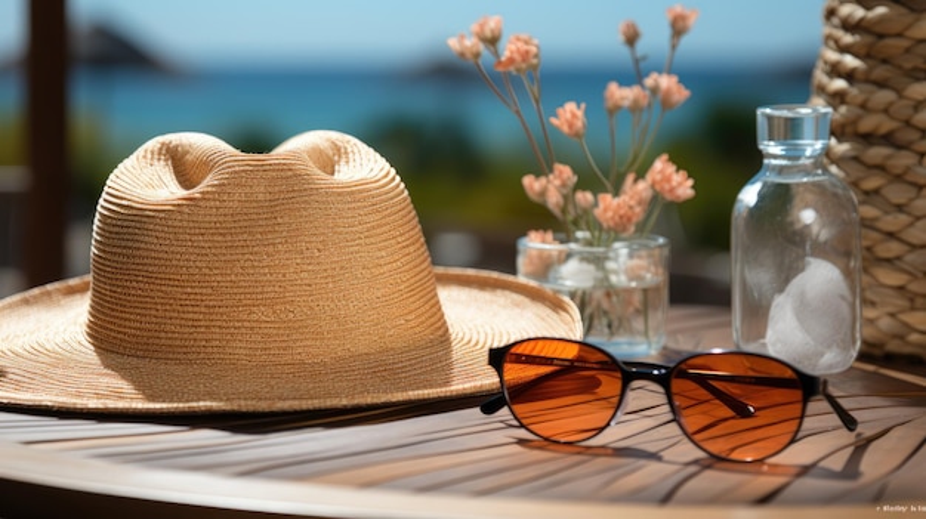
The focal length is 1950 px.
Query: Depth to the orange tinted lens at pixel x=737, y=404, please.
Result: 82.9 centimeters
Query: From this vantage point, how far off is the hat crown?
Result: 90.6 centimeters
Query: Estimate how far from the lens the bottle cap is.
Result: 93.3 centimeters
Query: Which is the more distant of the glass vase and the sunglasses?
Result: the glass vase
Query: how much behind the surface at x=533, y=444 is the surface at x=901, y=340
Result: 16.8 centimeters
